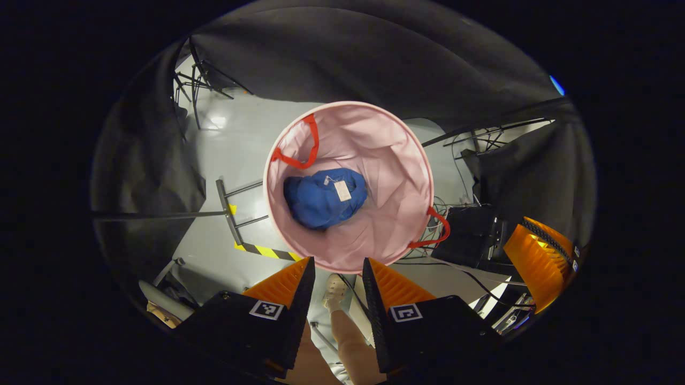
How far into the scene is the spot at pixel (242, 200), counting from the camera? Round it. 26 inches.
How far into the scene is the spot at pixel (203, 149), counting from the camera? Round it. 24 inches.
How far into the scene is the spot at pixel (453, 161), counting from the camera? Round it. 35 inches.
